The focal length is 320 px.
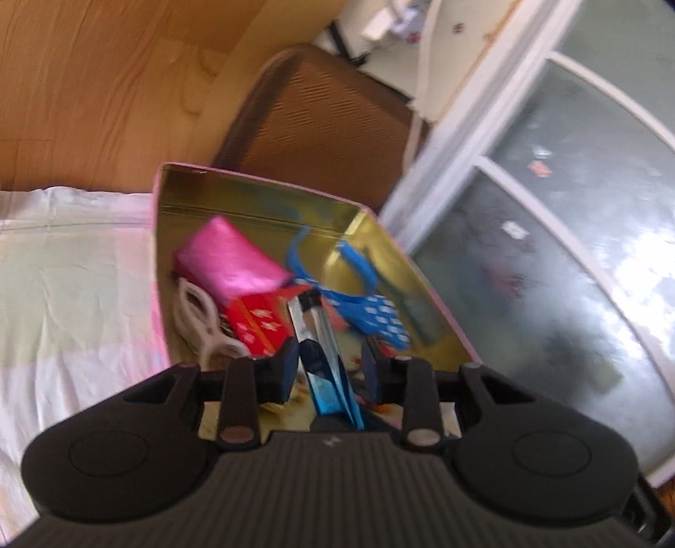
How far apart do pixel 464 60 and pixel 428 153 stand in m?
0.210

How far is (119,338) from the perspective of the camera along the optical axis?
0.665 feet

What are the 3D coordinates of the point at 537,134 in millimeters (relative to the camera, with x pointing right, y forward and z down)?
(366, 426, -241)

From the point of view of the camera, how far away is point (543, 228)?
17.20 inches

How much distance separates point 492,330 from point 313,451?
0.552m

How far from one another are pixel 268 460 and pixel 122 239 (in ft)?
1.005

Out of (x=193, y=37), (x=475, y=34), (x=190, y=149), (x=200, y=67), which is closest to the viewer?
(x=193, y=37)

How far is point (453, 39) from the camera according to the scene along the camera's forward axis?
412 millimetres

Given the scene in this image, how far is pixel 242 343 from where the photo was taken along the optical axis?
0.234 meters

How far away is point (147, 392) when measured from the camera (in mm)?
76

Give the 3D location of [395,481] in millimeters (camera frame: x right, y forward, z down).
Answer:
(12, 49, 39)

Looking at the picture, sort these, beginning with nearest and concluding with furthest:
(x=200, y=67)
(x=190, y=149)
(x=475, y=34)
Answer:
(x=200, y=67)
(x=190, y=149)
(x=475, y=34)

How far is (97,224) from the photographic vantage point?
26.6 cm

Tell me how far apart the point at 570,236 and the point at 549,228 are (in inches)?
1.57

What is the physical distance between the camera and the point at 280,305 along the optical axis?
253mm

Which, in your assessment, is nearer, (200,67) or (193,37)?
(193,37)

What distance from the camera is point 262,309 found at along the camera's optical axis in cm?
23.9

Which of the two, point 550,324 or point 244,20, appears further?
point 550,324

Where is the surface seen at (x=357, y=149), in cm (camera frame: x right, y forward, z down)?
(4.5, 47.3, -19.3)

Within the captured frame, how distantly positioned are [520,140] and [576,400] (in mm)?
467

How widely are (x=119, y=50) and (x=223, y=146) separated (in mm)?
189

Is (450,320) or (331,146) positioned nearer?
(450,320)

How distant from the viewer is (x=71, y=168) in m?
0.266
